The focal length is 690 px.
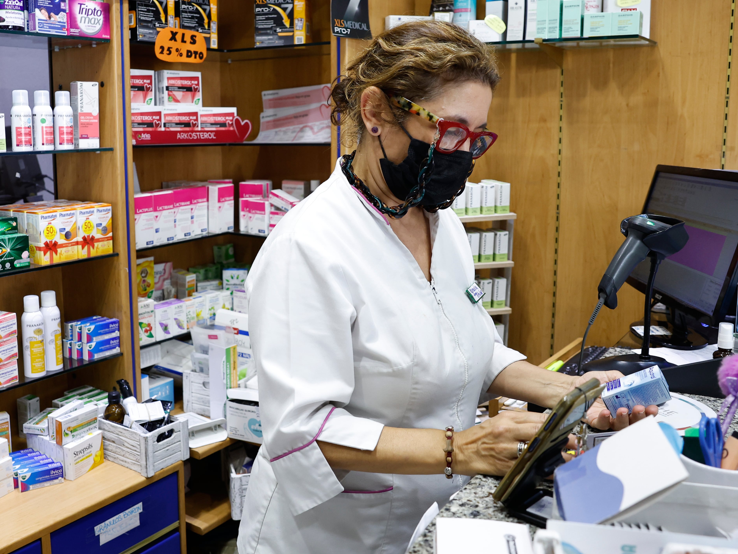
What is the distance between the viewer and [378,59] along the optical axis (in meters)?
1.50

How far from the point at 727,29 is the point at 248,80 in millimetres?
2338

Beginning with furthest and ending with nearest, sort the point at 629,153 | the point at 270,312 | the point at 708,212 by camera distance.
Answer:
1. the point at 629,153
2. the point at 708,212
3. the point at 270,312

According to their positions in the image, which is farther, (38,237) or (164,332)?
(164,332)

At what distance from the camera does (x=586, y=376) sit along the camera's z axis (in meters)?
1.65

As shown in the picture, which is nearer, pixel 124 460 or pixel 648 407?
pixel 648 407

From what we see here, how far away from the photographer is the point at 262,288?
1337 millimetres

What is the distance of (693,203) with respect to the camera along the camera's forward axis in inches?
98.1

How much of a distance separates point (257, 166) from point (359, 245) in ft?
8.45

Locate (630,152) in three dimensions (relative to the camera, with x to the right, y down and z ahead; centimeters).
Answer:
(131, -62, 349)

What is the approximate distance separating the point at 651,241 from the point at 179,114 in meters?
2.09

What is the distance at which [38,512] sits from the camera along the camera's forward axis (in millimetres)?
2209

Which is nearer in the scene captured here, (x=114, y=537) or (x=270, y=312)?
(x=270, y=312)

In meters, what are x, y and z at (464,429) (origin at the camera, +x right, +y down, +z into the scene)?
(0.19, 0.31, 1.40)

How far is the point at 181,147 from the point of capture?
3446 millimetres

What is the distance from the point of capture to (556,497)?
3.14 ft

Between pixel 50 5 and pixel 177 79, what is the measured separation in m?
0.75

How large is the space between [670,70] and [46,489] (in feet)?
10.6

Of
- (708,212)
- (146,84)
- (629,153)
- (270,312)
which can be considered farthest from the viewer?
(629,153)

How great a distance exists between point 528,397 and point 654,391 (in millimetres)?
318

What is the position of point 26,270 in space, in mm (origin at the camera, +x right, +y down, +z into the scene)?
(-1224, -22, 2413)

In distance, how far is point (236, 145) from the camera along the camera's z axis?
3.53m

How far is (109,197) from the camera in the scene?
269 cm
